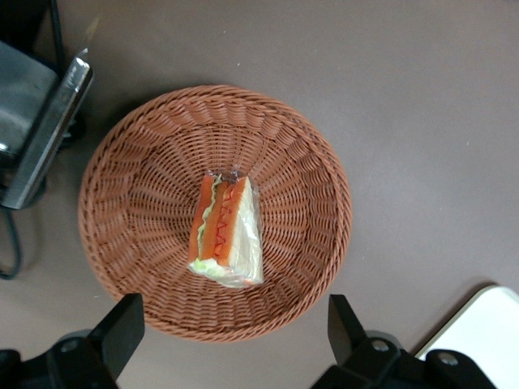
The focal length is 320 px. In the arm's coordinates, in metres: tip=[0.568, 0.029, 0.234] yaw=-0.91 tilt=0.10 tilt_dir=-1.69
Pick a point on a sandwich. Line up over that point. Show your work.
Sandwich: at (224, 253)
Spot straight below the gripper: (237, 221)
Error right in the picture ≈ -0.012 m
Error up in the picture ≈ -0.019 m
Picture right, in the arm's axes = (cos(yaw), sin(yaw)) = (cos(-0.91), sin(-0.91)) = (0.614, -0.790)
Picture up, in the arm's axes = (-sin(yaw), cos(yaw)) = (0.790, 0.614)
Move = error right × picture right + error up × picture up = -0.012 × (0.614, -0.790) + (-0.019) × (0.790, 0.614) = (-0.022, -0.002) m
Goal = tip + move = (0.568, 0.029) + (-0.022, -0.002) = (0.546, 0.027) m
Distance to move = √((-0.022)² + (-0.002)²) = 0.022 m
Lined up before the move (within 0.02 m)? 0.022 ≥ 0.02, so no
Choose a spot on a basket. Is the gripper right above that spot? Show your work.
Basket: at (144, 172)
Spot straight below the gripper: (237, 221)
Error right in the picture ≈ -0.104 m
Error up in the picture ≈ 0.036 m
Picture right, in the arm's axes = (cos(yaw), sin(yaw)) = (cos(-0.91), sin(-0.91)) = (0.614, -0.790)
Picture up, in the arm's axes = (-sin(yaw), cos(yaw)) = (0.790, 0.614)
Move = error right × picture right + error up × picture up = -0.104 × (0.614, -0.790) + 0.036 × (0.790, 0.614) = (-0.035, 0.104) m
Goal = tip + move = (0.568, 0.029) + (-0.035, 0.104) = (0.533, 0.133) m
Distance to move = √((-0.035)² + 0.104²) = 0.110 m
Lined up (within 0.02 m)? 0.110 ≥ 0.02, so no
